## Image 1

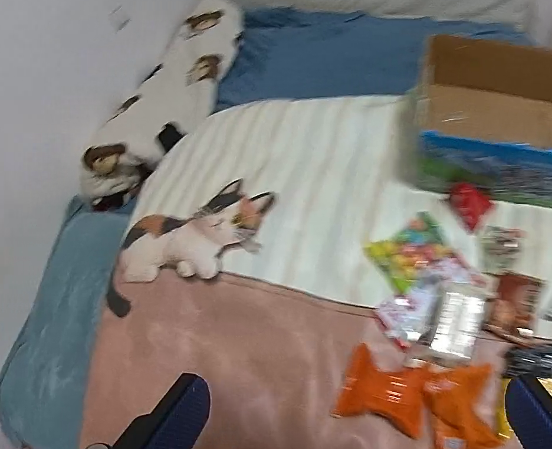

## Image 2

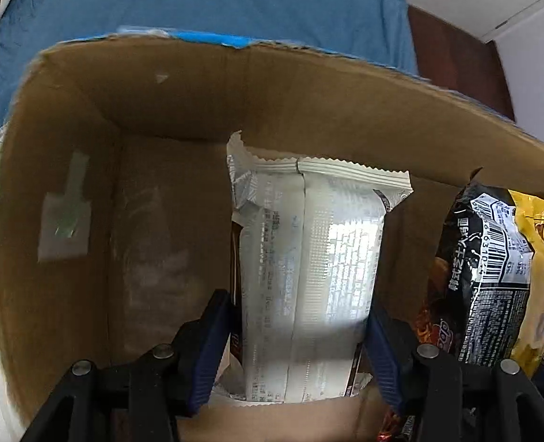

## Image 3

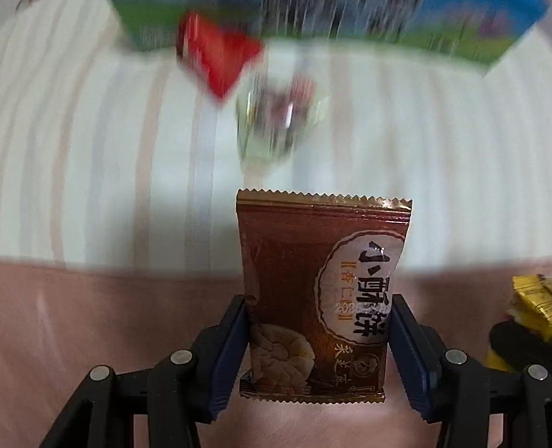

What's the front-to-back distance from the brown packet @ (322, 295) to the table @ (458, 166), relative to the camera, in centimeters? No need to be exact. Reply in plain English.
The camera's distance to the table @ (458, 166) is greater than its distance to the brown packet @ (322, 295) by 9 cm.
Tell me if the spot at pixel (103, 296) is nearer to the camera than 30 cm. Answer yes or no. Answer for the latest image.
yes
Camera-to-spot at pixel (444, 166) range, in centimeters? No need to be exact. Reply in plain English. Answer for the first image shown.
The estimated depth of the spot at pixel (444, 166) from the camera is 37 cm.
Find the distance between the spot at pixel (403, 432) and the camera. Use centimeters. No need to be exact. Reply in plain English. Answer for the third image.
The z-distance from the camera to the spot at pixel (403, 432) is 18 cm.
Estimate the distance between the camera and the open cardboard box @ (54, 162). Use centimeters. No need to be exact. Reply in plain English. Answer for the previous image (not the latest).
The open cardboard box @ (54, 162) has a depth from the camera of 10 cm.
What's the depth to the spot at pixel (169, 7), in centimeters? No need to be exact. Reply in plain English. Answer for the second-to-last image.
From where the picture was taken, the spot at pixel (169, 7) is about 52 cm away.
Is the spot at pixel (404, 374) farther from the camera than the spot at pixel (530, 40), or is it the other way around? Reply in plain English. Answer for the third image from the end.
When the spot at pixel (404, 374) and the spot at pixel (530, 40) are compared by camera distance, the farther is the spot at pixel (530, 40).
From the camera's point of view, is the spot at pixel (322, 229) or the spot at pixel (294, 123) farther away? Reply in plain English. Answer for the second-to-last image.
Comparing how far the spot at pixel (294, 123) and the spot at pixel (322, 229) are from the camera, the farther is the spot at pixel (294, 123).
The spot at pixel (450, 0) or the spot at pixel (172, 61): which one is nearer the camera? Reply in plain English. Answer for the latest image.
Checking the spot at pixel (450, 0) against the spot at pixel (172, 61), the one with less depth is the spot at pixel (450, 0).
